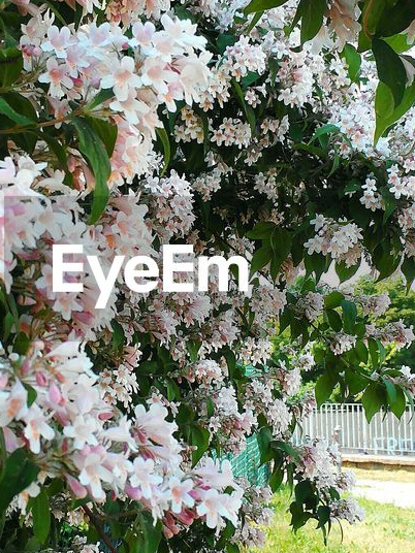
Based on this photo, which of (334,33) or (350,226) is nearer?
(334,33)

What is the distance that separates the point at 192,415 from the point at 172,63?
1.97 metres

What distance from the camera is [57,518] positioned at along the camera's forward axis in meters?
2.06

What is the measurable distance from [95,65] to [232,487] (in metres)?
0.64

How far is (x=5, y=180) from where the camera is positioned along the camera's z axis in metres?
0.89

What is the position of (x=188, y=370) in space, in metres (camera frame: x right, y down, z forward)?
(-0.06, 0.29, 2.97)

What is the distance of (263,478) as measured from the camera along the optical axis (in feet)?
26.8

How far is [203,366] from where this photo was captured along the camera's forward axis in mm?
2969

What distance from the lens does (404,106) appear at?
139cm

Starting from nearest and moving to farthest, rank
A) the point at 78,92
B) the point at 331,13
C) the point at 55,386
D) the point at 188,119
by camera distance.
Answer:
the point at 55,386
the point at 78,92
the point at 331,13
the point at 188,119

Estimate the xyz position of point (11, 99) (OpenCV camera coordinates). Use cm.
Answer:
(-24, -21, 116)

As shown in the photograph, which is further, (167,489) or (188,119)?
(188,119)

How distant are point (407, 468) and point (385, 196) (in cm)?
1595

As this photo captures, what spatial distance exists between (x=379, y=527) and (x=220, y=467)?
949 centimetres

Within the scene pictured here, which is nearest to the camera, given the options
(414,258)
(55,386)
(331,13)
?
(55,386)

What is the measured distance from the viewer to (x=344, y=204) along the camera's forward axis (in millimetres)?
3220

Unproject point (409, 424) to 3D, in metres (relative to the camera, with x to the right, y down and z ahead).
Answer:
(3.88, 2.86, 19.04)

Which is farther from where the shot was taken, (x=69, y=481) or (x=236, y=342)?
(x=236, y=342)

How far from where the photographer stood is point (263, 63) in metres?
2.76

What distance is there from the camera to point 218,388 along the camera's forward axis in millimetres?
3208

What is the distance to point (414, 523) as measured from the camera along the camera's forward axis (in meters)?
11.0

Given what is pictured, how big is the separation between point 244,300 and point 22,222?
2423 mm

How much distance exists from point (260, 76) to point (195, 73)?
6.06 ft
